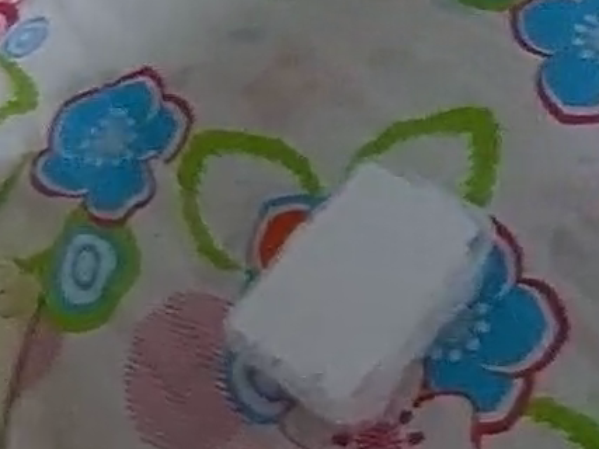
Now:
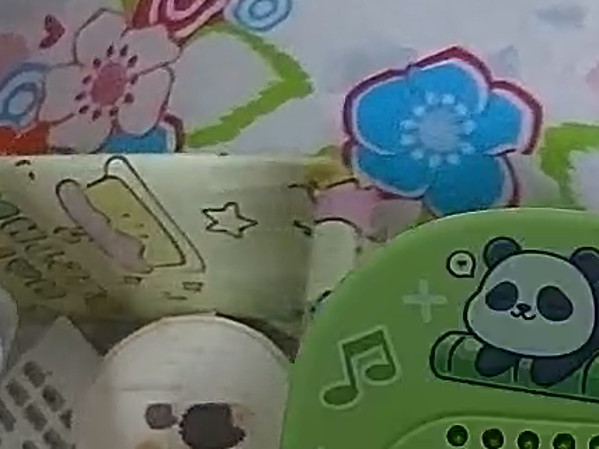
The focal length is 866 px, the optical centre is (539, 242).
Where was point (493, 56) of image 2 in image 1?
[173, 73]
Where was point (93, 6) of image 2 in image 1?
out of view
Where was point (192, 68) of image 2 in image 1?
out of view
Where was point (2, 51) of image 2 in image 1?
out of view
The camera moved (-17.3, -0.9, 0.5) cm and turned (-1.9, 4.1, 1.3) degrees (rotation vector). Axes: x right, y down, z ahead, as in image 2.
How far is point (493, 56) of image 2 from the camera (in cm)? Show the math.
Match in image 1: (173, 73)
Lens distortion: too large to triangulate
Estimated depth ≈ 34.1 cm
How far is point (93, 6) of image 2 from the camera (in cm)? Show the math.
Match in image 1: out of view, so can't triangulate
Estimated depth ≈ 34.9 cm
